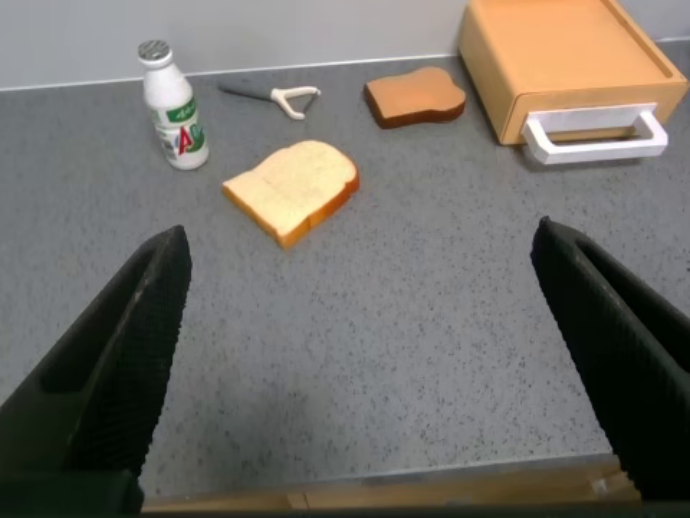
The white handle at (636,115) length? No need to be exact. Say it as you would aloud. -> fifteen centimetres
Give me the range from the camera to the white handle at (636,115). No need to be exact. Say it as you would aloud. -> fifty-three centimetres
